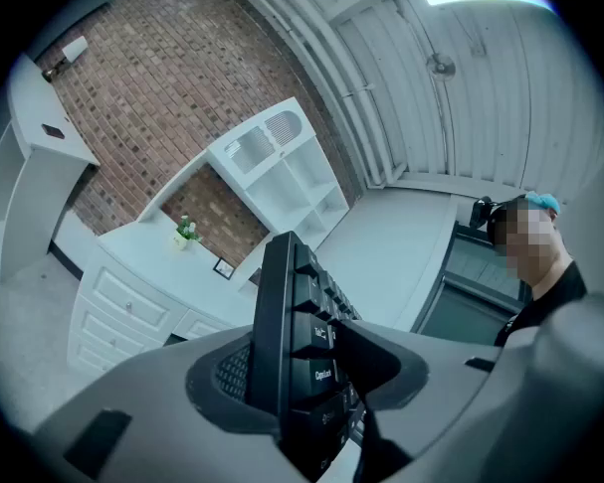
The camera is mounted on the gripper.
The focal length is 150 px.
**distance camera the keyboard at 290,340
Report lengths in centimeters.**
7.5 cm

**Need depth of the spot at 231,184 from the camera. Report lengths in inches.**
34.8 in

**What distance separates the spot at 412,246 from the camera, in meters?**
1.107 m

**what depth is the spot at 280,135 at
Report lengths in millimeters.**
821 mm

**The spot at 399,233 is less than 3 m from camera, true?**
yep

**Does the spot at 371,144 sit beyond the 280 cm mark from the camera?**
nope

